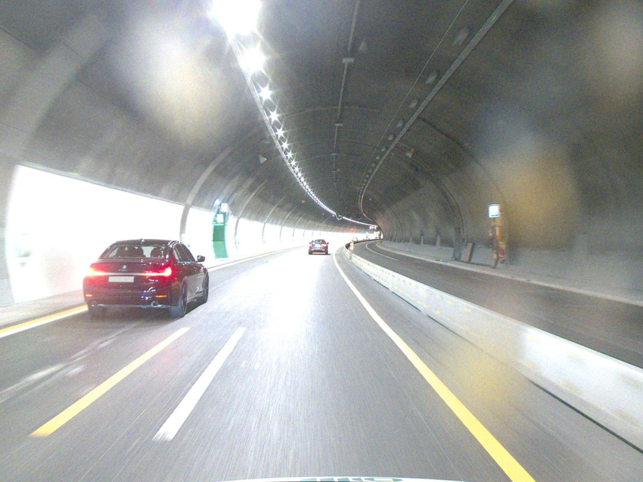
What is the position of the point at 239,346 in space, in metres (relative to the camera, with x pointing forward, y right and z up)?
(9.18, -1.16, -1.43)

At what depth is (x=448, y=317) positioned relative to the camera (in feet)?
37.8

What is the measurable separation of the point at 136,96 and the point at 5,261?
618 cm

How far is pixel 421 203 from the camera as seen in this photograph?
5796 centimetres

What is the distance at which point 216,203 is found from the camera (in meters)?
41.3

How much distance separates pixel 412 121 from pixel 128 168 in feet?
53.6

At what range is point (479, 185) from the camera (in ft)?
119

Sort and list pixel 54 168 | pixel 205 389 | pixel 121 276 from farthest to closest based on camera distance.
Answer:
1. pixel 54 168
2. pixel 121 276
3. pixel 205 389

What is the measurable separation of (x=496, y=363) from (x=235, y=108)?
21303mm

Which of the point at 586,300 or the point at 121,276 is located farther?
the point at 586,300

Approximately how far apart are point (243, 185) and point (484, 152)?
66.1ft

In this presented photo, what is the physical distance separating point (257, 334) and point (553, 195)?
63.4 ft

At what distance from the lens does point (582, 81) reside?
18683 mm

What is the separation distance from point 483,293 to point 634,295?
398 centimetres

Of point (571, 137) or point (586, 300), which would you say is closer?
point (586, 300)

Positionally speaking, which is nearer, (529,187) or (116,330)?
(116,330)

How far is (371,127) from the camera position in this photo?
39.5 m

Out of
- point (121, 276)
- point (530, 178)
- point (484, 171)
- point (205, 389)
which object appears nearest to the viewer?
point (205, 389)

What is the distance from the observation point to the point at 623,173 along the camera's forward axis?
20148mm

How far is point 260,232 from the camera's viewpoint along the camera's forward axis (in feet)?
233

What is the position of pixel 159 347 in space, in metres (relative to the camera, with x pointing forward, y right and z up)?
(9.04, -2.25, -1.42)

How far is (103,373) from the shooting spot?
725 cm

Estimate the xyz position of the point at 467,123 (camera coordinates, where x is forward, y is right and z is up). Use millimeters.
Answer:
(29288, 6564, 5063)
